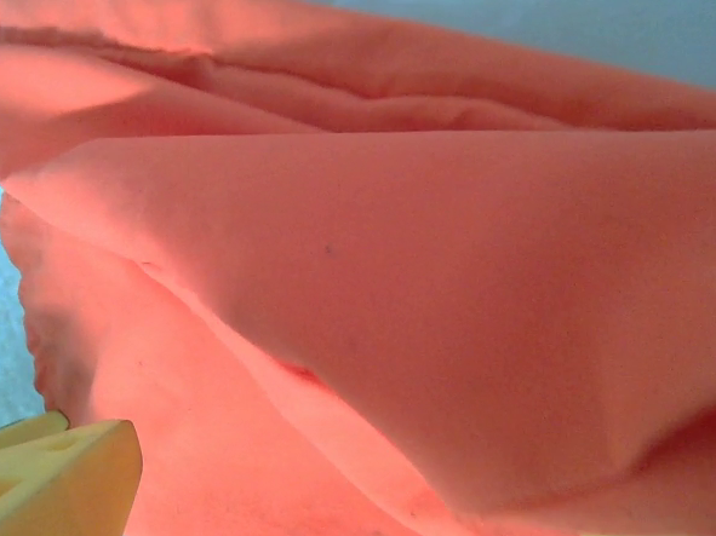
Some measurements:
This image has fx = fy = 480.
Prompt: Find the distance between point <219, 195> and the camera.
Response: Approximately 0.122 metres.

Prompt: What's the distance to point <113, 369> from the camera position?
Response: Approximately 0.236 metres.

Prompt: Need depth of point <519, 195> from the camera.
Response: Approximately 0.092 metres.

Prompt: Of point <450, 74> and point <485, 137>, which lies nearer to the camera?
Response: Point <485, 137>.

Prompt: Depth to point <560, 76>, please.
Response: Approximately 0.110 metres.

